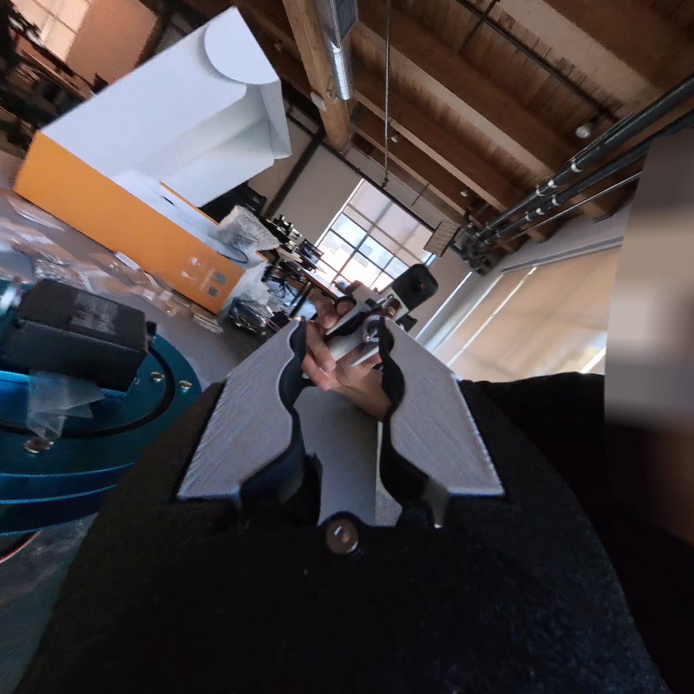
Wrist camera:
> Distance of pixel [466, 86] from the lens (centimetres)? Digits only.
312.5
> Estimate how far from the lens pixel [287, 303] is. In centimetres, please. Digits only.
457.9
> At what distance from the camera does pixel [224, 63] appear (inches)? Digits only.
14.0
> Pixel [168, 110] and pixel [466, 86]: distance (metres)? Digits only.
4.009
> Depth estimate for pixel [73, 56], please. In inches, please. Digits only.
195.8
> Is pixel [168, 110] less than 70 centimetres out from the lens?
Yes
